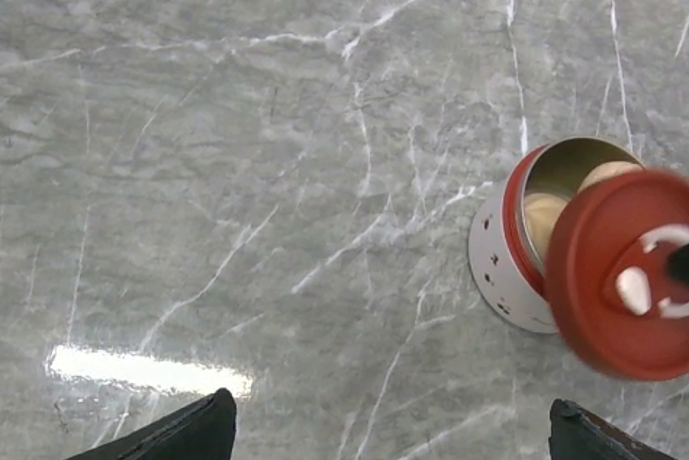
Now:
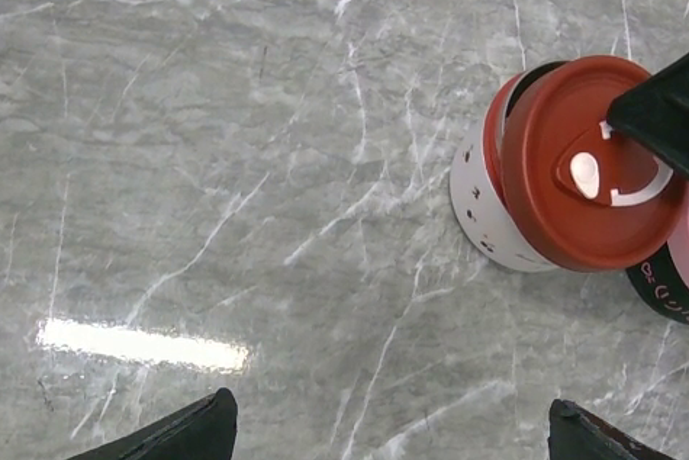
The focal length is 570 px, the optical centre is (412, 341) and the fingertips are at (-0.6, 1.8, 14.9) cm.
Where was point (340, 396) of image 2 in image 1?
[344, 420]
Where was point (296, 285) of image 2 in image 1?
[303, 312]
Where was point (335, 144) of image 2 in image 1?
[342, 178]
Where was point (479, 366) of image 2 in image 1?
[480, 391]
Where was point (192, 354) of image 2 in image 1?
[202, 379]
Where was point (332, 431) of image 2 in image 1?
[337, 454]
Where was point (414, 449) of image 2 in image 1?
out of view
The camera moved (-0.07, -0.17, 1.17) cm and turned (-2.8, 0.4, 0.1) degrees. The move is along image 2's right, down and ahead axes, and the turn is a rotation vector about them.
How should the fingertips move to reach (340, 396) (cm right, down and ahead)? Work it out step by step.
In image 1: (344, 420)
Lens distortion: small
Corrected for the turn = (344, 420) rotated by (2.8, -0.4, -0.1) degrees = (340, 392)
Shift in y = 392 - 396 = -4 px, too small to triangulate
Depth ~ 34.5 cm
Right of the camera = (x - centre x) * depth / focal length = (340 - 412) * 34.5 / 570 = -4.4 cm
Down from the camera = (y - centre y) * depth / focal length = (396 - 341) * 34.5 / 570 = 3.3 cm
Offset = (right, down, depth) - fingertips = (-4.4, 3.3, 34.5) - (-0.6, 1.8, 14.9) = (-3.8, 1.5, 19.6) cm
Between the fingers? no
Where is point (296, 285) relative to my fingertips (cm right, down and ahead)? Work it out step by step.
In image 1: (303, 312)
Lens distortion: small
Corrected for the turn = (303, 312) rotated by (2.8, -0.4, -0.1) degrees = (298, 284)
Shift in x = 298 - 296 = 2 px, too small to triangulate
Depth ~ 34.6 cm
Right of the camera = (x - centre x) * depth / focal length = (296 - 412) * 34.6 / 570 = -7.0 cm
Down from the camera = (y - centre y) * depth / focal length = (285 - 341) * 34.6 / 570 = -3.4 cm
Offset = (right, down, depth) - fingertips = (-7.0, -3.4, 34.6) - (-0.6, 1.8, 14.9) = (-6.4, -5.2, 19.7) cm
Between the fingers? no
